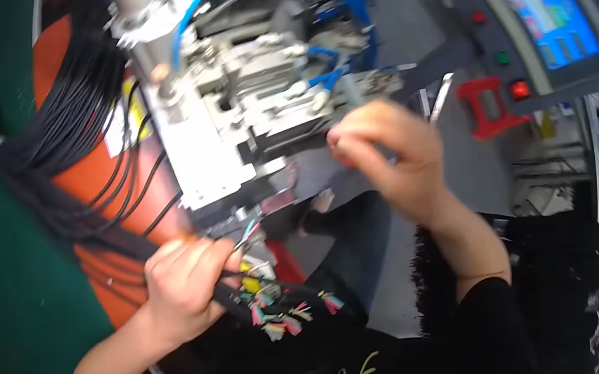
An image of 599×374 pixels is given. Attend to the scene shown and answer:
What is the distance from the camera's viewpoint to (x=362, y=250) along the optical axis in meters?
0.597

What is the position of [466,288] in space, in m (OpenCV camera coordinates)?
(0.225, 0.124, 0.285)

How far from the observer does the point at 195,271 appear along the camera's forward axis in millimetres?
182

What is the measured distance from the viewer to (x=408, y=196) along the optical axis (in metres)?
0.196

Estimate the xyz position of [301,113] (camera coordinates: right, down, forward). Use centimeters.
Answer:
(0.4, -7.8, 27.7)

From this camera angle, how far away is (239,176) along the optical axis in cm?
21.0

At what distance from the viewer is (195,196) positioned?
7.75 inches

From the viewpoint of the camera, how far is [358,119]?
0.187 meters

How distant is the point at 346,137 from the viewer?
190 mm

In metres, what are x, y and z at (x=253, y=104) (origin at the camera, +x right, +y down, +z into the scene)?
(-0.042, -0.080, 0.245)

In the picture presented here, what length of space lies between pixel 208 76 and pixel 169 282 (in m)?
0.199

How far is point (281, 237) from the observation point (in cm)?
106.4

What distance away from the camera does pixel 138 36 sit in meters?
0.127

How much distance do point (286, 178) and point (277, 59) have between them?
208 mm
